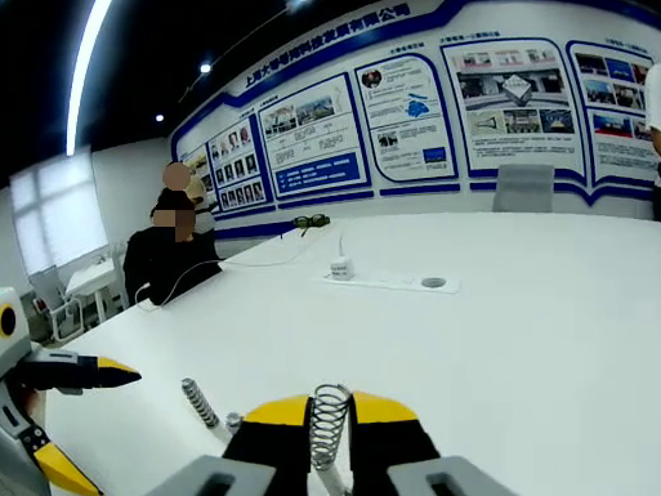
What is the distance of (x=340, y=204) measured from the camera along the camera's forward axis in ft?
8.492

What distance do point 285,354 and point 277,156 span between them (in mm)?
2779

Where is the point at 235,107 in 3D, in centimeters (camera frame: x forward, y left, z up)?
(290.2, 117.5, 176.4)

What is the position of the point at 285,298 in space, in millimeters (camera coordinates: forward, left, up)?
(479, 82, -90)

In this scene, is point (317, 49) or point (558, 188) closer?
point (558, 188)

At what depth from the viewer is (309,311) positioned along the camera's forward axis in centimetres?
41.4

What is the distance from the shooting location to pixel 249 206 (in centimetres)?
335.8

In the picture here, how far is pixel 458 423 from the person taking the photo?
0.166m

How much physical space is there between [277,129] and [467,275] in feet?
8.925

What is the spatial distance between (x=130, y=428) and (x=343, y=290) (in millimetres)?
391

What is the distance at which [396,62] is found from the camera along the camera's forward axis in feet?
5.794

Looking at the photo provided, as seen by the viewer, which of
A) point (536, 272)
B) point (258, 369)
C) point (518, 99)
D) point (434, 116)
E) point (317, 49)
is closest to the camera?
point (258, 369)

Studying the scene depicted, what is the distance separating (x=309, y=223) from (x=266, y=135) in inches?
83.96

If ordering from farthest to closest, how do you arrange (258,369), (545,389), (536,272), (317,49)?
(317,49) → (536,272) → (258,369) → (545,389)

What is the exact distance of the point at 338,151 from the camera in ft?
7.816

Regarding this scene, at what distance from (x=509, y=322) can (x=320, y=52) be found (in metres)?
2.669

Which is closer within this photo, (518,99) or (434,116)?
(518,99)

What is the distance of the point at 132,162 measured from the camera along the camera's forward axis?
359.4 centimetres

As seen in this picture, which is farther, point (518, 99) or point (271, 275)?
point (518, 99)

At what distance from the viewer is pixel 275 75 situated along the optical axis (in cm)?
242.8

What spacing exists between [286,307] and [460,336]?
28.0cm

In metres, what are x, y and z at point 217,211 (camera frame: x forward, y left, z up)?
(3.829, 1.709, 0.565)

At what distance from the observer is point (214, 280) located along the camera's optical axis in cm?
67.5
